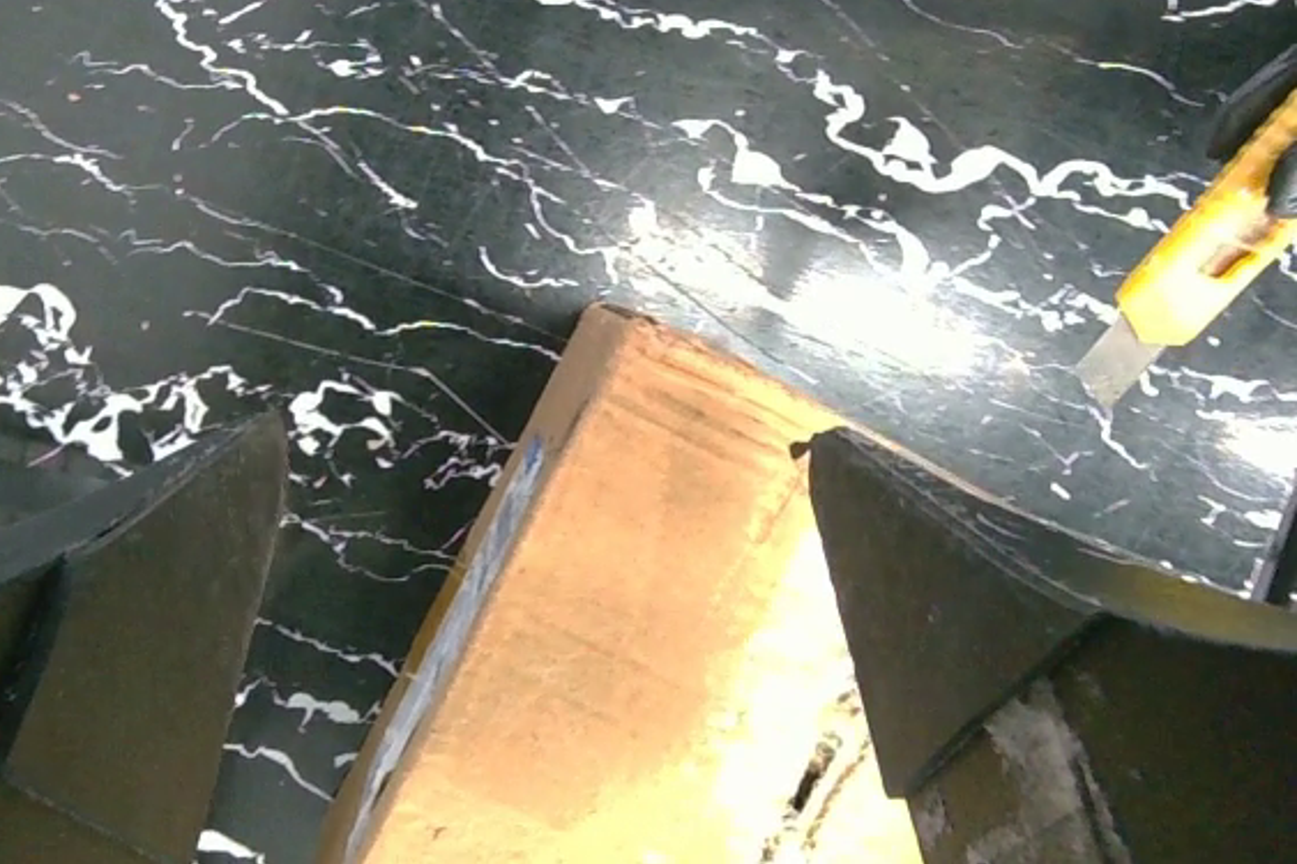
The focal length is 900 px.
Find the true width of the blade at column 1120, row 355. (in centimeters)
1.6 cm
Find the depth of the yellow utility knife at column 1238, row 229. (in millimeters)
176 mm
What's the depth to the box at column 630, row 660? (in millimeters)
180 mm
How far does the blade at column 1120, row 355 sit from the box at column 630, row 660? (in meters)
0.129 m
